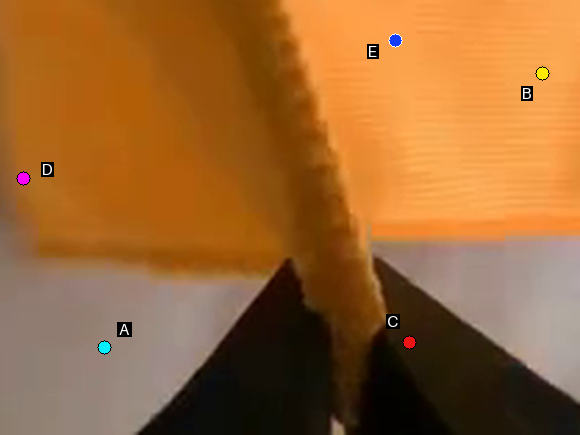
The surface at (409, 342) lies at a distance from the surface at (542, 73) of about 6.1 inches.
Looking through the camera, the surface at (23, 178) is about 7.1 inches away.
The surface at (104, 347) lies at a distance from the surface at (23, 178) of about 1.7 inches.
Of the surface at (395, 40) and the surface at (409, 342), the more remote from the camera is the surface at (395, 40).
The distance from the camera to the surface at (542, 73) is 8.7 inches.
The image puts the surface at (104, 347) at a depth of 8.0 inches.
